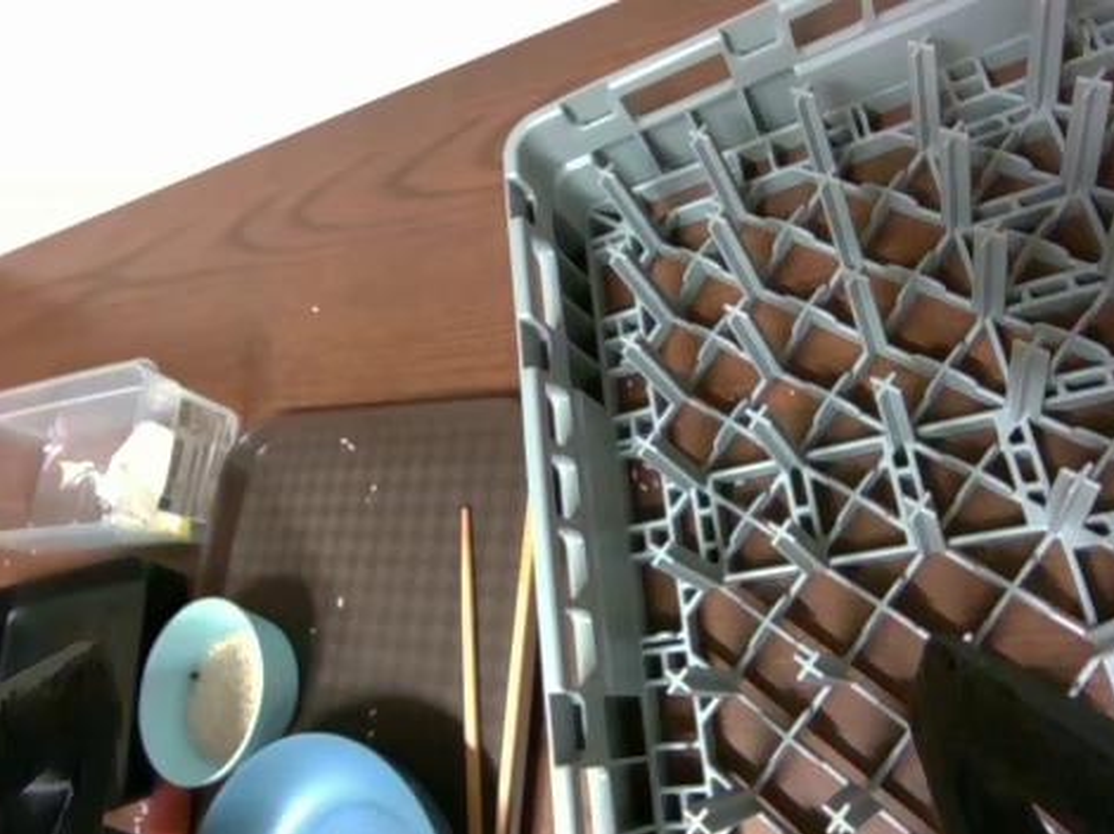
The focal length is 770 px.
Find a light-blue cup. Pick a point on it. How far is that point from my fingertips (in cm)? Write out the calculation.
Where the fingertips would meet: pixel (519, 705), depth: about 9.5 cm
Light-blue cup: pixel (209, 617), depth: about 54.2 cm
Forward = object depth - fingertip depth = 54.2 - 9.5 = 44.7 cm
Right of the fingertips: about -22.0 cm
Down from the fingertips: about 10.3 cm
Straight-line distance = sqrt(forward^2 + right^2 + down^2) = sqrt(44.7^2 + (-22.0)^2 + 10.3^2) = 50.9 cm
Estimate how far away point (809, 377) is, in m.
0.414
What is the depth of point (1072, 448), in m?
0.342
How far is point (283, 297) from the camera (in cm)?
67.7
